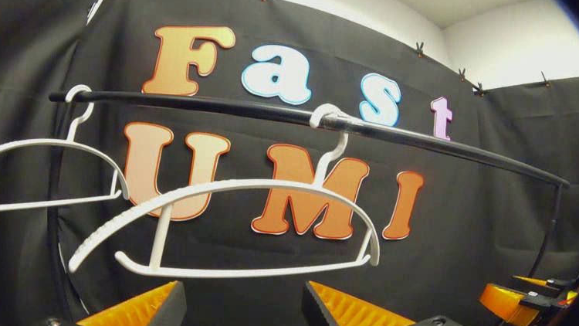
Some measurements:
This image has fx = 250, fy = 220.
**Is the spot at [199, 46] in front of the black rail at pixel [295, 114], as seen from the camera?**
No

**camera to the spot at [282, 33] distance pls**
The depth is 30.2 in.

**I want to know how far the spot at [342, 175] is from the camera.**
I'd say 31.1 in.

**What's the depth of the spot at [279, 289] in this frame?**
Maybe 29.3 in.

